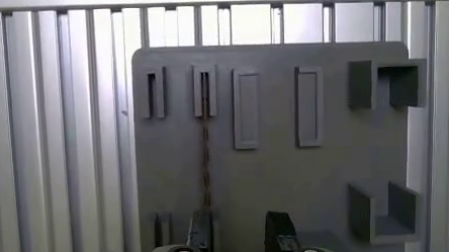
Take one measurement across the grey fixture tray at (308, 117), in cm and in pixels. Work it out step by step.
Physical span: about 20.4 cm
Edge pixels: (139, 187), (405, 179)
Span in the image = sqrt((405 - 139)^2 + (187 - 179)^2) = 266 px
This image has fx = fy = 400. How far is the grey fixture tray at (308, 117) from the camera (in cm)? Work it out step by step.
Depth = focal length * physical span / span in the image = 400 * 20.4 / 266 = 30.7 cm
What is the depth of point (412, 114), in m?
0.31
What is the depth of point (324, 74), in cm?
29.5
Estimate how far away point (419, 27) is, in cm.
30.3
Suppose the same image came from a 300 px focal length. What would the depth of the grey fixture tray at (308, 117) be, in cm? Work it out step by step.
Depth = focal length * physical span / span in the image = 300 * 20.4 / 266 = 23.0 cm
